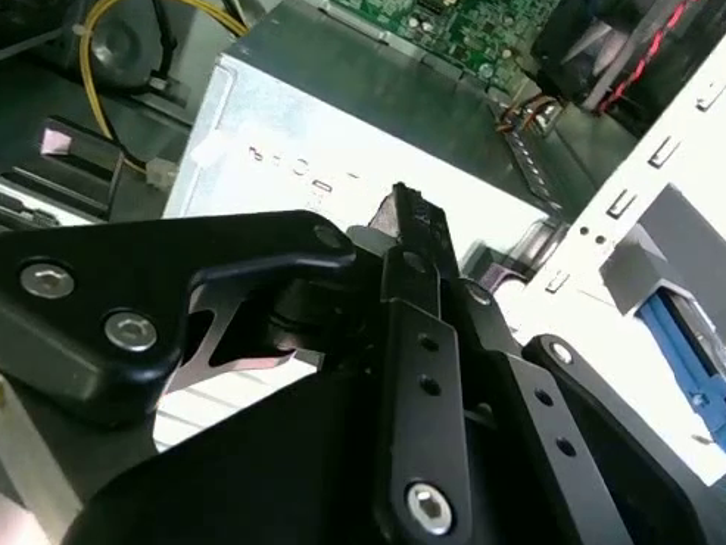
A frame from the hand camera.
Q: Camera-to-surface at (315, 305) range? Use m.
A: 0.11 m.
Q: Need depth of the surface at (494, 310) from the camera. Use m.
A: 0.13 m.
Q: What's the distance from my viewpoint to the surface at (299, 136)? Use m.
A: 0.21 m.
